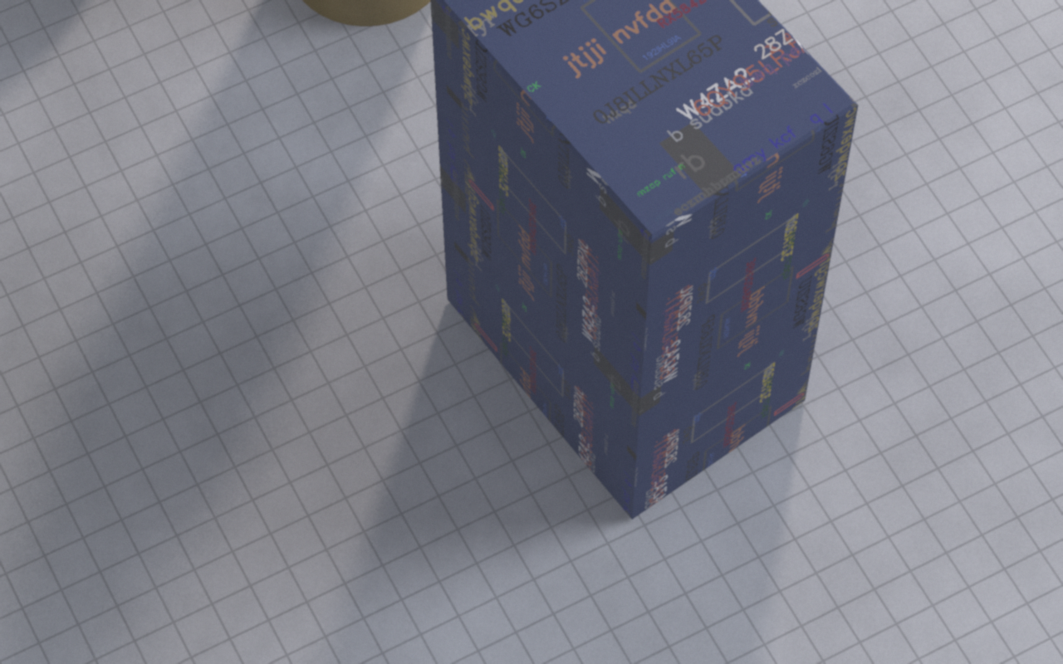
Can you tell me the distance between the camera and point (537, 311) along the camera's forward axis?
2.535 ft

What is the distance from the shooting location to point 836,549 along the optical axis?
802 millimetres

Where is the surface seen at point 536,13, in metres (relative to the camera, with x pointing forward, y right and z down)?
(0.699, 0.001, -0.078)

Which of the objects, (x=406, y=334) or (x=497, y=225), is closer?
(x=497, y=225)

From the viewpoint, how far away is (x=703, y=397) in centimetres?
76.9

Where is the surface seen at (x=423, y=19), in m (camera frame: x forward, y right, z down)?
(0.888, -0.034, -0.097)

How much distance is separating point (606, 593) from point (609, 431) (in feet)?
0.162

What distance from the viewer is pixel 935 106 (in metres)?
0.872

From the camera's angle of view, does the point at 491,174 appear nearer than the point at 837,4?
Yes

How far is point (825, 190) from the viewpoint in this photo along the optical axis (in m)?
0.714

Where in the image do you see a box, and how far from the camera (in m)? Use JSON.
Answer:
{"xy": [639, 218], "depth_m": 0.671}

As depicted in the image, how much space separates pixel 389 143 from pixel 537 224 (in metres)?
0.144

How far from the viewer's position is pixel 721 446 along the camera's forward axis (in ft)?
2.649

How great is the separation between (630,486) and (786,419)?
0.058 metres

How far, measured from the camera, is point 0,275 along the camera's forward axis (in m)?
0.845

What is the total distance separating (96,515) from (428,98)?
167mm

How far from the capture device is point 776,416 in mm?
817

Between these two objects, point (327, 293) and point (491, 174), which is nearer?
point (491, 174)
